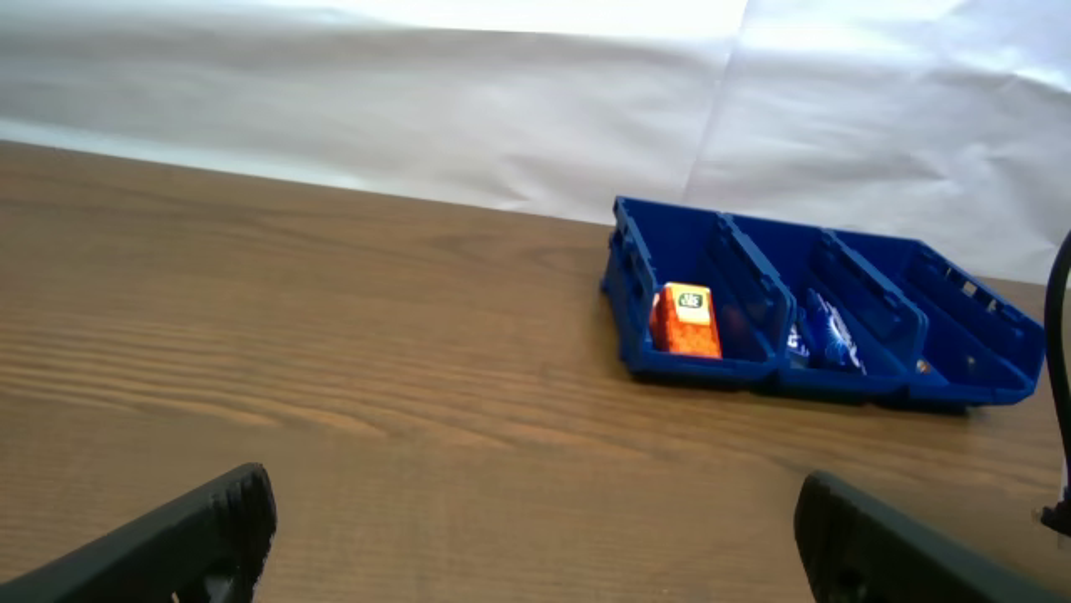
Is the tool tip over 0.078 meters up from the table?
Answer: Yes
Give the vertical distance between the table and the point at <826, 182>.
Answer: Approx. 0.089 meters
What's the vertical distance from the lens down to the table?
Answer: Approx. 0.247 meters
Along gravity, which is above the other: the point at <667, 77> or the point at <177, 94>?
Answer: The point at <667, 77>
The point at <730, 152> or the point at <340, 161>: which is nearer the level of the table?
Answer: The point at <340, 161>
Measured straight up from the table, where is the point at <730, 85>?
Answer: Approx. 0.169 meters
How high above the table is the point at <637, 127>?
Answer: Approx. 0.116 meters
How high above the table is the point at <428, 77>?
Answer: Approx. 0.131 meters
